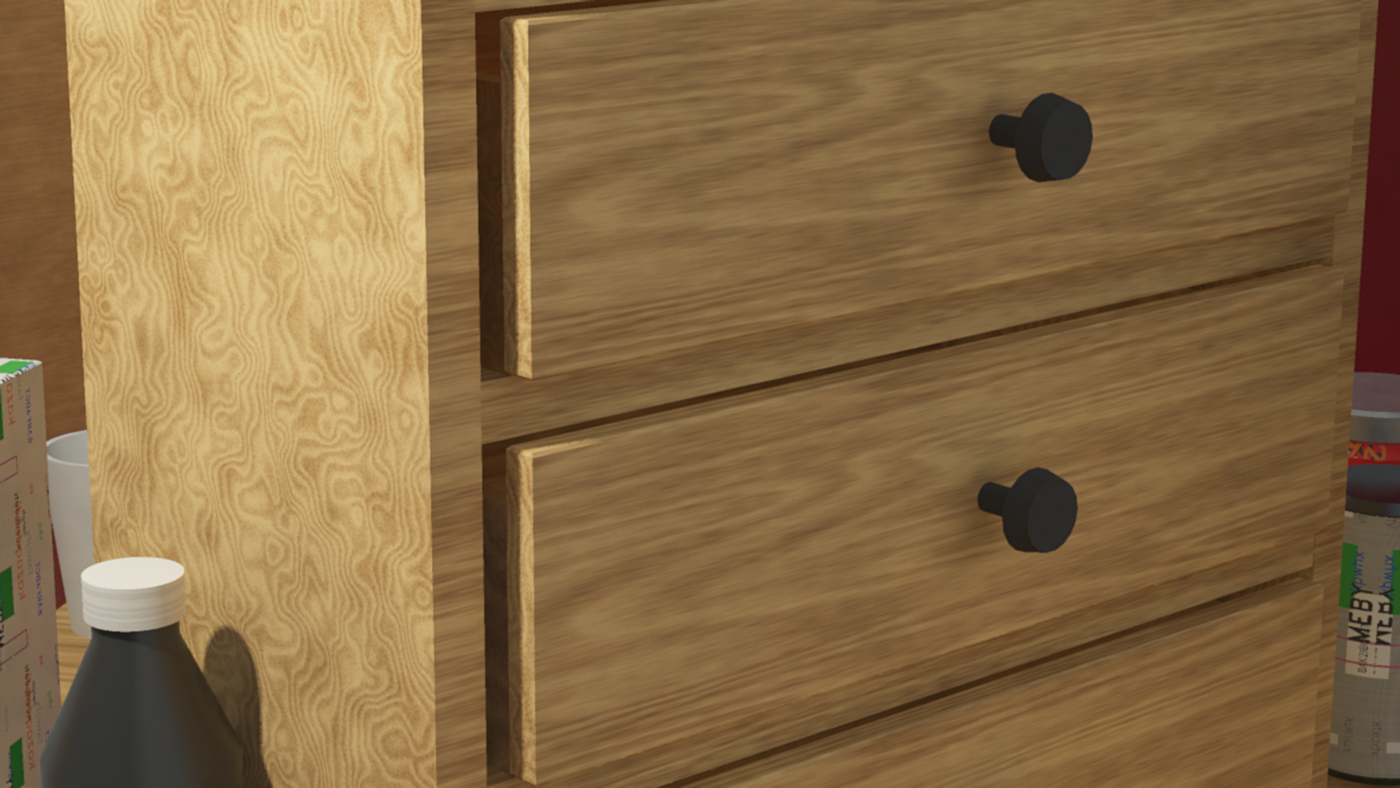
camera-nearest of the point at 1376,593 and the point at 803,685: The point at 803,685
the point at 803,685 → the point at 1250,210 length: 245 millimetres
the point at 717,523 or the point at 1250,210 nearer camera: The point at 717,523
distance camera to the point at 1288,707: 1058 millimetres
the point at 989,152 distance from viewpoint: 887 millimetres
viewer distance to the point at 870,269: 861 millimetres
